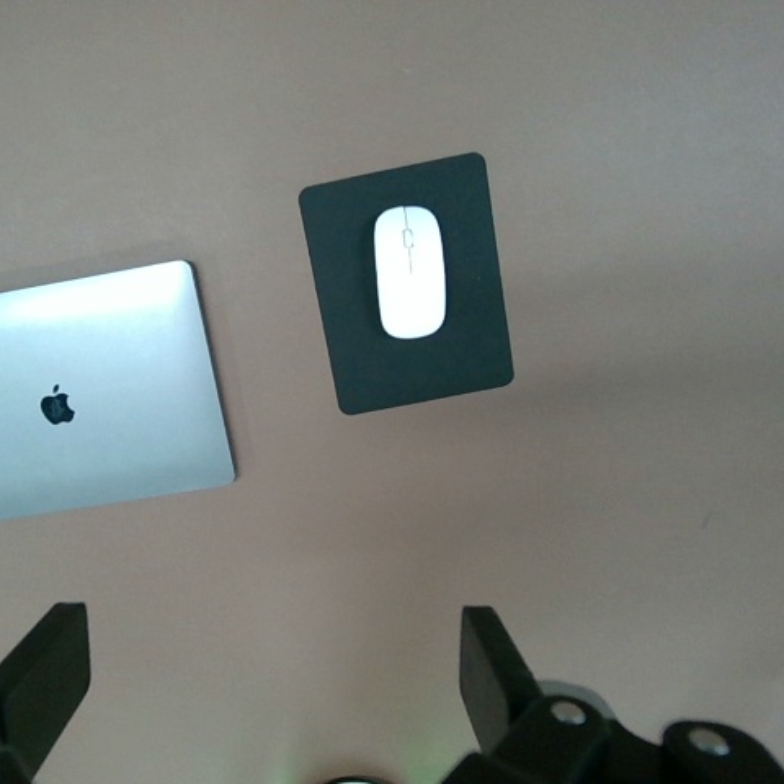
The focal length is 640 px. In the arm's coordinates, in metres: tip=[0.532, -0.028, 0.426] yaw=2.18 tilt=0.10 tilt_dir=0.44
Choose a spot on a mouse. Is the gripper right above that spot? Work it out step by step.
Mouse: pixel (409, 244)
Where the gripper would land: (310, 377)
Offset right in the image ≈ 0.086 m
Offset up in the image ≈ 0.117 m
Image right, in the arm's axes = (cos(yaw), sin(yaw)) = (cos(2.18), sin(2.18)) = (-0.572, 0.820)
Image up, in the arm's axes = (-sin(yaw), cos(yaw)) = (-0.820, -0.572)
Move = offset right * image right + offset up * image up = 0.086 * (-0.572, 0.820) + 0.117 * (-0.820, -0.572) = (-0.145, 0.004) m
New position = tip + move = (0.532, -0.028) + (-0.145, 0.004) = (0.387, -0.024) m
Length of the move = sqrt((-0.145)^2 + 0.004^2) = 0.145 m
Lined up (within 0.02 m)? 0.145 >= 0.02, so no
